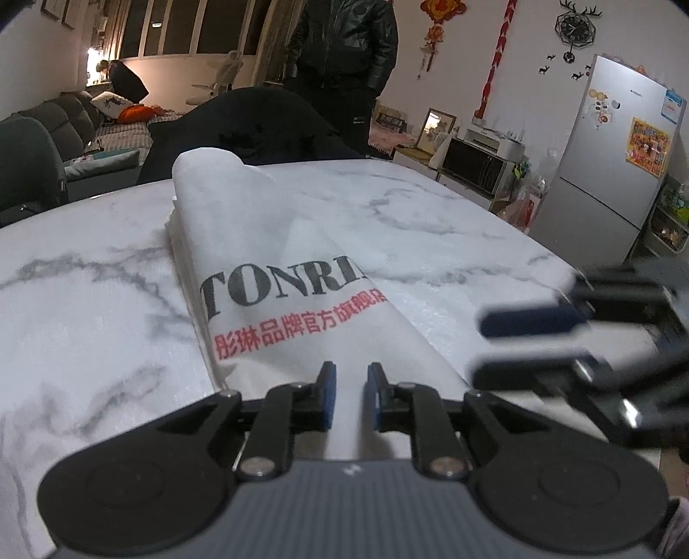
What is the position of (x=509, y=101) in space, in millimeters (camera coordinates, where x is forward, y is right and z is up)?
(1843, 1153, 1434)

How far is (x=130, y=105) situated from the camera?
216.8 centimetres

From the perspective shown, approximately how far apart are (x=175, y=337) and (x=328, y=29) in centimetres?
144.9

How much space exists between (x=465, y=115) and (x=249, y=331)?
8.717 ft

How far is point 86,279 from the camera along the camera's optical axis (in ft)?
0.61

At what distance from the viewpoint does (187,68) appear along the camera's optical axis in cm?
309.1

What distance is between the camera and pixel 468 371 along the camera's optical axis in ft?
0.67

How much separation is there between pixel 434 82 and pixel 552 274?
104.79 inches

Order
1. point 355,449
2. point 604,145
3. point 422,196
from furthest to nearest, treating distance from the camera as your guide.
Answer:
point 604,145 > point 422,196 > point 355,449

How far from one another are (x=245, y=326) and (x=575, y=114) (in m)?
2.38

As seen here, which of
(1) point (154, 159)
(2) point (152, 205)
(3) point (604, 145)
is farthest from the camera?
(3) point (604, 145)

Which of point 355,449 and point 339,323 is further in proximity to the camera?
point 339,323

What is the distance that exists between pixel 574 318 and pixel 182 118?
83.1 cm

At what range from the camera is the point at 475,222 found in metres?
0.43

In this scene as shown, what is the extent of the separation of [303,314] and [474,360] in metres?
0.12

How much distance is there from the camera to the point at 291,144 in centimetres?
84.6

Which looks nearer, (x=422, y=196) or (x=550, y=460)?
(x=550, y=460)

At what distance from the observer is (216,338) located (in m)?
0.16

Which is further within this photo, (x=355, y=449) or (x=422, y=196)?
(x=422, y=196)

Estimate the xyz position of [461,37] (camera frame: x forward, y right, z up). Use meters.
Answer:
(1.896, 0.898, 2.140)

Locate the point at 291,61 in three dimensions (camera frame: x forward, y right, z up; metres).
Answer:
(1.198, -0.290, 1.102)

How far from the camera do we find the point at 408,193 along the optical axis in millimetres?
463

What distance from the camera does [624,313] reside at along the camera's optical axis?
4.82 inches
